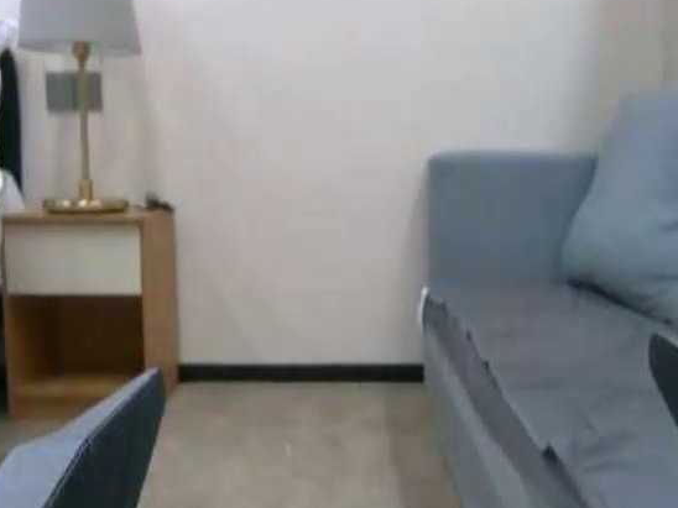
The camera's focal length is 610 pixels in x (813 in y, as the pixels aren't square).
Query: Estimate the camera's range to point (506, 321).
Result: 1.22 m
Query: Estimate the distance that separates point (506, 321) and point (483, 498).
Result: 0.39 m
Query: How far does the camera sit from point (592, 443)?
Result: 0.65 m
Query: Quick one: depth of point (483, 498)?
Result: 0.89 m
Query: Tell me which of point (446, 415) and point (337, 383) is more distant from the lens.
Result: point (337, 383)
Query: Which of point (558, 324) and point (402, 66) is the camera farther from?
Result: point (402, 66)
